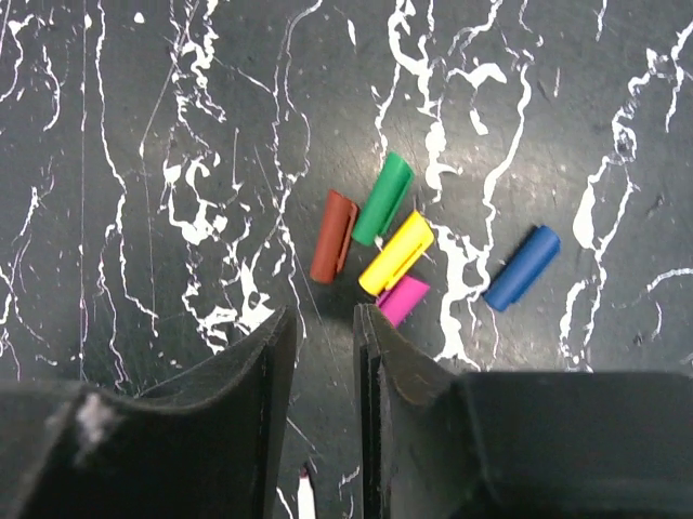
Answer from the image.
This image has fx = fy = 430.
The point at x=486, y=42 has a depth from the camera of 7.2in.
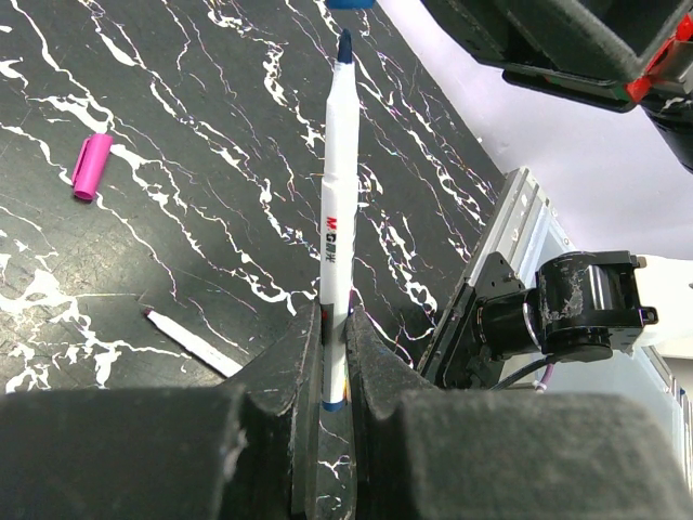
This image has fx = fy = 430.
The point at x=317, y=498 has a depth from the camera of 11.2in.
